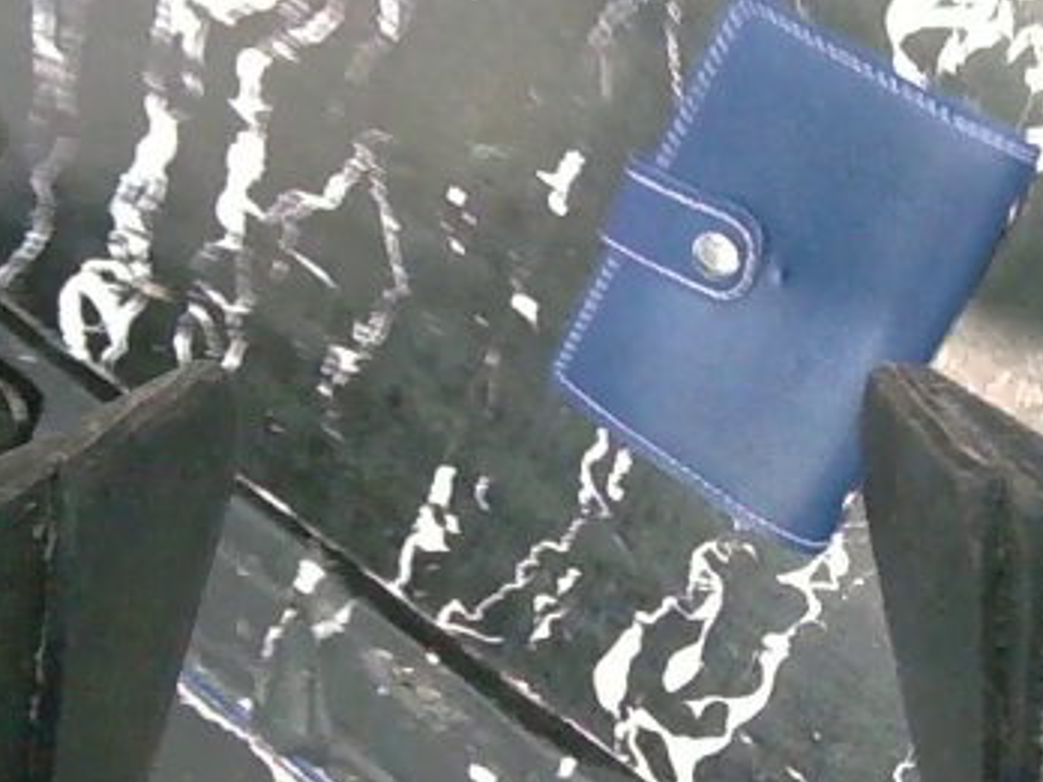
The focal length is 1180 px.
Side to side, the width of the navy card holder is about 7.7 cm.
